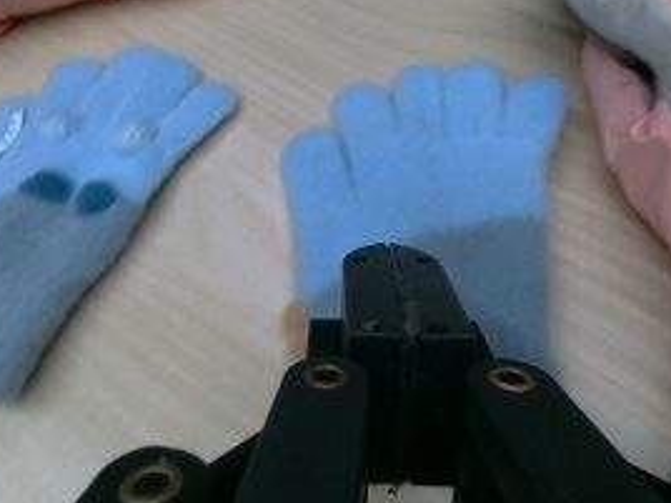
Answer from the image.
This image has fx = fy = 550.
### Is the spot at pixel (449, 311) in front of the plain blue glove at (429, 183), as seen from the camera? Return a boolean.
True

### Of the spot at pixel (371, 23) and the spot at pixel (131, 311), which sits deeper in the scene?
spot at pixel (371, 23)

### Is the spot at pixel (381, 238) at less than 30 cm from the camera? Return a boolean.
True

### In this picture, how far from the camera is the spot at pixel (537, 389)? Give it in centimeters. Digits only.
6.8

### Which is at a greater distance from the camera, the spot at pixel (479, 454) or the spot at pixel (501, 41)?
spot at pixel (501, 41)

